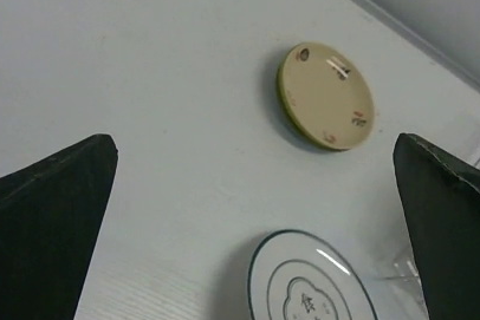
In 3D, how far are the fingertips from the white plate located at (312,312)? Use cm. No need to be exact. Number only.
40
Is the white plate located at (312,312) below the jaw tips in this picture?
yes
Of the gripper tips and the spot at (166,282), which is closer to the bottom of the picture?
the spot at (166,282)
